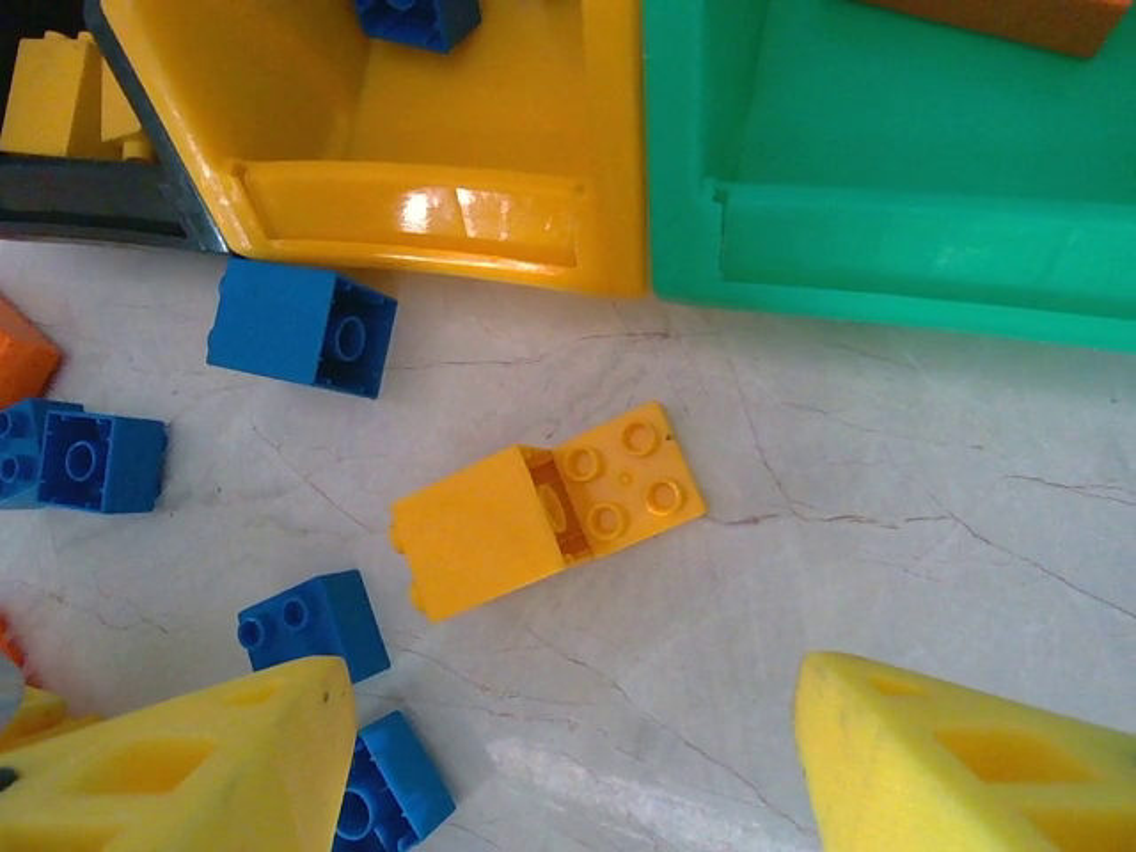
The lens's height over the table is 7.3 inches.
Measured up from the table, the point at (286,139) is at 1.3 inches.
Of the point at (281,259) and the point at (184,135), the point at (281,259) is lower.
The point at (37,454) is 0.8 inches above the table.
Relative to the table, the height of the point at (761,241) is 1.7 inches.
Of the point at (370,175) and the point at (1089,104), the point at (370,175) is higher.
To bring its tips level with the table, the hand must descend 3.7 inches.
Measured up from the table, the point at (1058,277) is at 1.5 inches.
